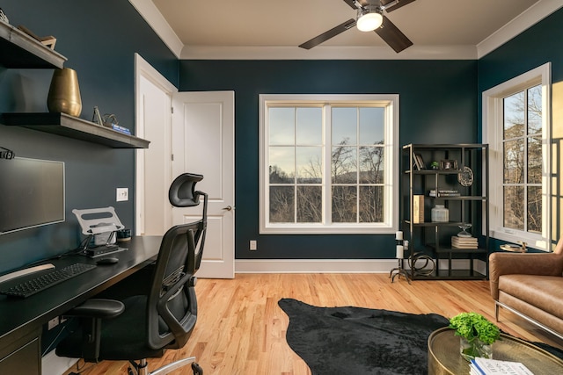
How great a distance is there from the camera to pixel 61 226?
1.83 meters

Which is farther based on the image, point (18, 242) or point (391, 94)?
point (391, 94)

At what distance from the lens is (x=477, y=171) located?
3.94 metres

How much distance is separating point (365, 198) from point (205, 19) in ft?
9.83

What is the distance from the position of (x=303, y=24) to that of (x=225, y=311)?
3196mm

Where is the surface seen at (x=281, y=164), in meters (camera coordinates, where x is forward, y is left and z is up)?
(4.09, -0.01, 0.32)

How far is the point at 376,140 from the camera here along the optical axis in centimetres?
410

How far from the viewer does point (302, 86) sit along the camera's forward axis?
397 centimetres

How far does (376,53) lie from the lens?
393cm

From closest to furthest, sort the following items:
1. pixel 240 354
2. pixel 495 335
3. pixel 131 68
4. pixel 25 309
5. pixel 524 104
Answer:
pixel 25 309 < pixel 495 335 < pixel 240 354 < pixel 131 68 < pixel 524 104

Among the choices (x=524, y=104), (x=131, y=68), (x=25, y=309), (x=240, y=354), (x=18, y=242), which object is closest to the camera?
(x=25, y=309)

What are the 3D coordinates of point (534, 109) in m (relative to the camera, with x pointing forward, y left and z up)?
(3.27, -2.83, 0.88)

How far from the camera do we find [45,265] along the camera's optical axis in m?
1.51

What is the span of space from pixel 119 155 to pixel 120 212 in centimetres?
48

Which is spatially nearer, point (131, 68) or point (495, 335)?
point (495, 335)

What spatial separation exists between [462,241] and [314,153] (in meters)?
2.22

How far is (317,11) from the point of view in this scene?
3082mm

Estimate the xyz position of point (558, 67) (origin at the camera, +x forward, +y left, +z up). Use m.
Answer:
(2.85, -2.71, 1.18)

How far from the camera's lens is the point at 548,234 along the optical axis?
2.94 meters

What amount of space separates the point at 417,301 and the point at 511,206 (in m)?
1.82

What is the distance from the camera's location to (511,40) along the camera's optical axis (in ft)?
11.2

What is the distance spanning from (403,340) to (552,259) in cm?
150
